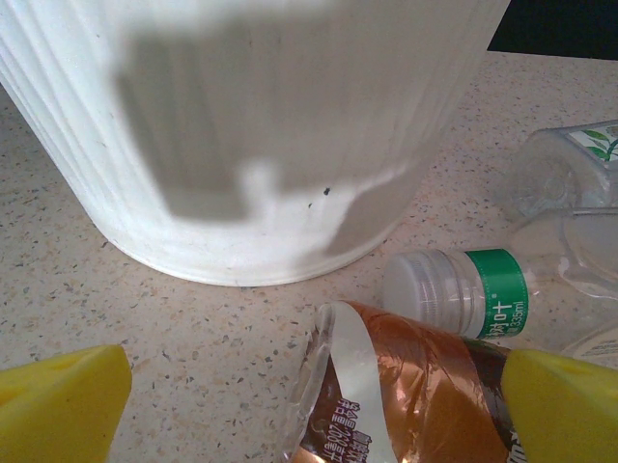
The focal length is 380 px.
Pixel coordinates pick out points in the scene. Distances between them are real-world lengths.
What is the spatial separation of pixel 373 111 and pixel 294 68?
1.11 inches

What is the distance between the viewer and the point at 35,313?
6.79 inches

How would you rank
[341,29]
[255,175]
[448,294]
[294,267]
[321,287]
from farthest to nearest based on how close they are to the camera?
[321,287]
[294,267]
[448,294]
[255,175]
[341,29]

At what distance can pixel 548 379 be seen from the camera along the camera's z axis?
0.076 m

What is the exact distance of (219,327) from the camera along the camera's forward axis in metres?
0.175

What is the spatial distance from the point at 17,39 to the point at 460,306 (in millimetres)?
163

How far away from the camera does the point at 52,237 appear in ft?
0.660

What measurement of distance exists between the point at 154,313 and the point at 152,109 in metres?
0.109

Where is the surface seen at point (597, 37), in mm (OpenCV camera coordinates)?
(319, -215, 412)

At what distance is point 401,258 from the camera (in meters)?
0.154

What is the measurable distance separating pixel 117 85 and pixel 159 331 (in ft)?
0.374

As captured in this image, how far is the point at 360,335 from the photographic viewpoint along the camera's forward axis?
10.6 centimetres

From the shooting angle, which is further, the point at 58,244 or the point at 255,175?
the point at 58,244

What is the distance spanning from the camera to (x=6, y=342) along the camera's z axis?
0.162 metres

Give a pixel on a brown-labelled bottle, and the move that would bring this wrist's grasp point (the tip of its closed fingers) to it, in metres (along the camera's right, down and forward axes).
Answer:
(415, 386), offset (0.028, 0.008, 0.009)

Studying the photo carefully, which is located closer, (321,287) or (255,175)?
(255,175)

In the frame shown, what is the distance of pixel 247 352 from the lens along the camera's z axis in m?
0.168

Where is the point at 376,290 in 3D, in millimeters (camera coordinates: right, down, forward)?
(35, 31, 194)

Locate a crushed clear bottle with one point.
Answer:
(570, 164)
